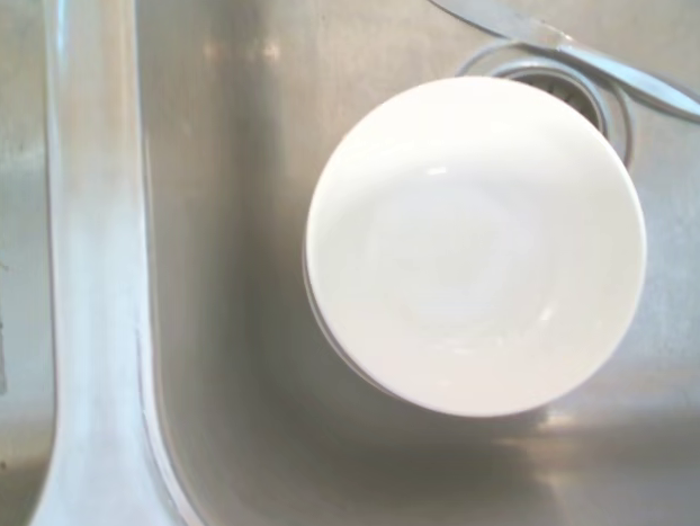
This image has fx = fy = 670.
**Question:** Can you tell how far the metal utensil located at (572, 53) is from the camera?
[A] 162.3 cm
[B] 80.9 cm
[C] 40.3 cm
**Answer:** C

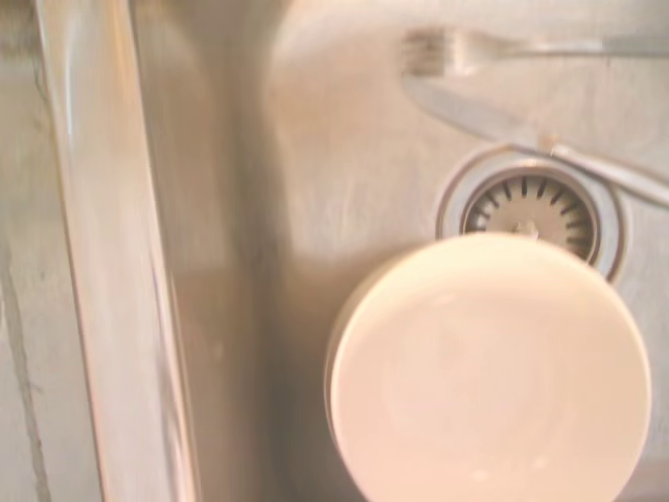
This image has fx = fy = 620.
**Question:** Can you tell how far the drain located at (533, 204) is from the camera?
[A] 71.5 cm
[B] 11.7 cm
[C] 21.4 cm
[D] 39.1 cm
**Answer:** D

